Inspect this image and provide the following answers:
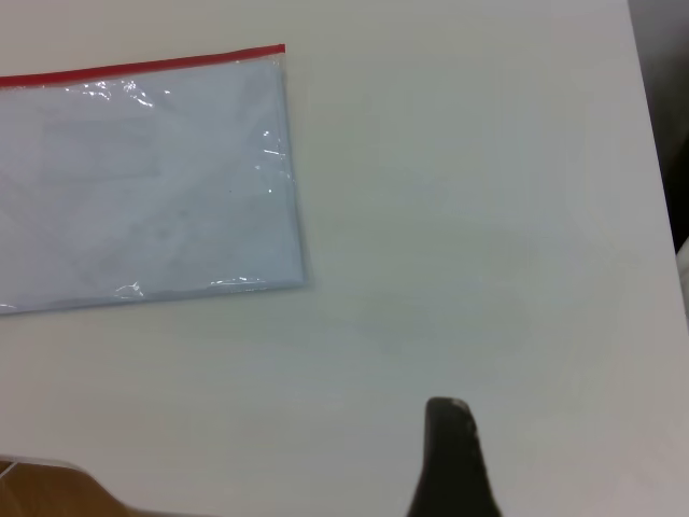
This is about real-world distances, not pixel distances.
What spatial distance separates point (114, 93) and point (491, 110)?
337 millimetres

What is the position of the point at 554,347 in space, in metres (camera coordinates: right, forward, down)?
(0.163, 0.497, 0.063)

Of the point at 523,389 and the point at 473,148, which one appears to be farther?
the point at 473,148

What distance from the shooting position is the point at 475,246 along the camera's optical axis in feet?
1.751

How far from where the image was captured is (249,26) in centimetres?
63.0

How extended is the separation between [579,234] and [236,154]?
29.5 centimetres

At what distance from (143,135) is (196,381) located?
22.5 cm

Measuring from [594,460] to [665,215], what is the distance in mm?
227

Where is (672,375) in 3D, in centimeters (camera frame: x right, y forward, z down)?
(24.9, 49.4, 8.3)

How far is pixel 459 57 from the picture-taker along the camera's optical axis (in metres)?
0.630

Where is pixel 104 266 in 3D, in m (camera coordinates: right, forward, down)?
(-0.178, 0.502, 0.002)

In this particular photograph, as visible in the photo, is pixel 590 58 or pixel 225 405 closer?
pixel 225 405

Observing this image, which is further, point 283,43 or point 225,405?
point 283,43

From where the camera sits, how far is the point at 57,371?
1.521 feet

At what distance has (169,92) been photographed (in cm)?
58.5

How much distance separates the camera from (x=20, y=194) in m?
0.526

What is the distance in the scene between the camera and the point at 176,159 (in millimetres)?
552

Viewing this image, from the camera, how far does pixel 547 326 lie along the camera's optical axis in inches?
19.87

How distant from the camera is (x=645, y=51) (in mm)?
846

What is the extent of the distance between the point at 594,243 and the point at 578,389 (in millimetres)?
129

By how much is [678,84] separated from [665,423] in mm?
601
